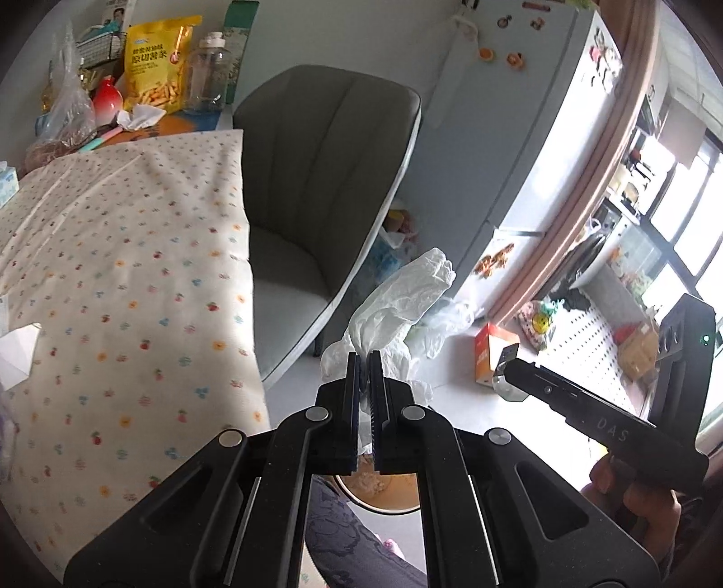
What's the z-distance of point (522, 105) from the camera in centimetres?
approximately 59.0cm
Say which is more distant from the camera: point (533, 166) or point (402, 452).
point (533, 166)
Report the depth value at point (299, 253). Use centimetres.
approximately 69.0cm
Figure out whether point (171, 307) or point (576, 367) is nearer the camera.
point (171, 307)
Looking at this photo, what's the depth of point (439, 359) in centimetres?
approximately 113.0cm
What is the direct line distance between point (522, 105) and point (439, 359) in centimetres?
approximately 101.4cm
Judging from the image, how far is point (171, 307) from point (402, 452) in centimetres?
approximately 17.8cm
